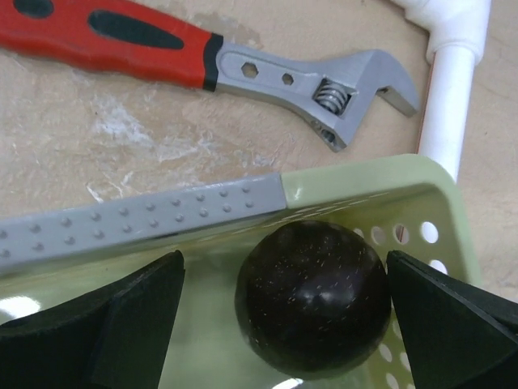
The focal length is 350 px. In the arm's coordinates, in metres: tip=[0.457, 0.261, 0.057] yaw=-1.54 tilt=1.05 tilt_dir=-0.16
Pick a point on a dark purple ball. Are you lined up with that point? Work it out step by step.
Dark purple ball: pixel (312, 296)
Spot straight below the gripper: (285, 261)
Gap right in the picture ≈ 0.003 m
Gap up in the picture ≈ -0.013 m
Picture right, in the arm's axes = (cos(yaw), sin(yaw)) = (cos(-1.54), sin(-1.54)) = (0.031, -1.000)
Picture up, in the arm's axes = (-sin(yaw), cos(yaw)) = (1.000, 0.031)
Move = gap right × picture right + gap up × picture up = 0.003 × (0.031, -1.000) + (-0.013) × (1.000, 0.031) = (-0.013, -0.003) m
New position = tip + move = (0.457, 0.261) + (-0.013, -0.003) = (0.444, 0.258) m
Distance to move = √((-0.013)² + (-0.003)²) = 0.013 m
Lined up (within 0.02 m)? 0.013 < 0.02, so yes
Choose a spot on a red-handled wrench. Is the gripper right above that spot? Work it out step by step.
Red-handled wrench: pixel (183, 57)
Spot straight below the gripper: (285, 261)
Gap right in the picture ≈ -0.046 m
Gap up in the picture ≈ 0.094 m
Picture right, in the arm's axes = (cos(yaw), sin(yaw)) = (cos(-1.54), sin(-1.54)) = (0.031, -1.000)
Picture up, in the arm's axes = (-sin(yaw), cos(yaw)) = (1.000, 0.031)
Move = gap right × picture right + gap up × picture up = -0.046 × (0.031, -1.000) + 0.094 × (1.000, 0.031) = (0.093, 0.049) m
New position = tip + move = (0.457, 0.261) + (0.093, 0.049) = (0.550, 0.310) m
Distance to move = √(0.093² + 0.049²) = 0.105 m
Lined up (within 0.02 m)? 0.105 ≥ 0.02, so no
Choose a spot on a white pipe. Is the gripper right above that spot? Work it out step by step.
White pipe: pixel (447, 88)
Spot straight below the gripper: (285, 261)
Gap right in the picture ≈ 0.104 m
Gap up in the picture ≈ 0.102 m
Picture right, in the arm's axes = (cos(yaw), sin(yaw)) = (cos(-1.54), sin(-1.54)) = (0.031, -1.000)
Picture up, in the arm's axes = (-sin(yaw), cos(yaw)) = (1.000, 0.031)
Move = gap right × picture right + gap up × picture up = 0.104 × (0.031, -1.000) + 0.102 × (1.000, 0.031) = (0.105, -0.101) m
New position = tip + move = (0.457, 0.261) + (0.105, -0.101) = (0.562, 0.160) m
Distance to move = √(0.105² + (-0.101)²) = 0.146 m
Lined up (within 0.02 m)? 0.146 ≥ 0.02, so no
